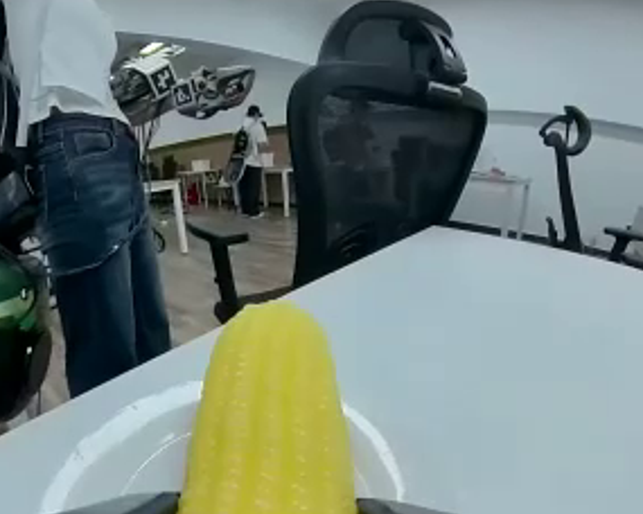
<question>Please tell me the depth of pixel [520, 104] as seen from the camera. Use cm. Reply in plain English.</question>
<answer>The distance between the lens and pixel [520, 104] is 352.0 cm.</answer>
<question>Which one is more in the foreground, pixel [517, 181] or pixel [12, 59]? Reply in plain English.</question>
<answer>Of pixel [517, 181] and pixel [12, 59], the shallower in depth is pixel [12, 59].</answer>
<question>Which has the larger distance to the camera, pixel [224, 512] or pixel [492, 382]? Reply in plain English.</question>
<answer>Between pixel [224, 512] and pixel [492, 382], the more distant from the lens is pixel [492, 382].</answer>
<question>Is pixel [177, 370] nearer the camera than pixel [278, 82] is? Answer yes or no.</question>
<answer>yes</answer>
<question>Any idea how far pixel [177, 370] is from pixel [517, 181]? Use cm. Reply in plain English.</question>
<answer>The Euclidean distance from pixel [177, 370] to pixel [517, 181] measures 341.1 cm.</answer>
<question>Give me the direct distance from pixel [492, 382] to pixel [224, 512]. Use cm. Reply in plain English.</question>
<answer>The 3D distance between pixel [492, 382] and pixel [224, 512] comes to 16.9 cm.</answer>
<question>Distance from pixel [12, 59] to pixel [278, 82]? Use cm. Reply in plain English.</question>
<answer>The distance from pixel [278, 82] to pixel [12, 59] is 472.0 cm.</answer>
